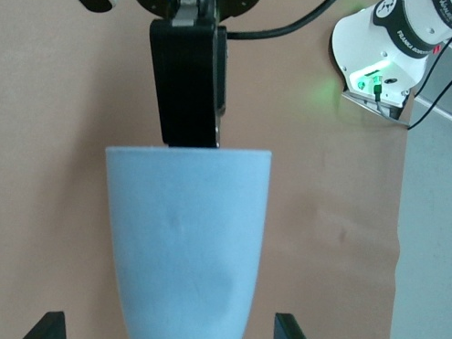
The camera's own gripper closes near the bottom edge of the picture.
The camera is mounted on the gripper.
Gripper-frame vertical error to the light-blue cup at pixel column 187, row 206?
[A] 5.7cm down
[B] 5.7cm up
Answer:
[B] 5.7cm up
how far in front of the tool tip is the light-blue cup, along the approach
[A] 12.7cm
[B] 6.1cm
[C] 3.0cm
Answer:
[C] 3.0cm
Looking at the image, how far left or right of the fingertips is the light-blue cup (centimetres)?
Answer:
0.8cm right.
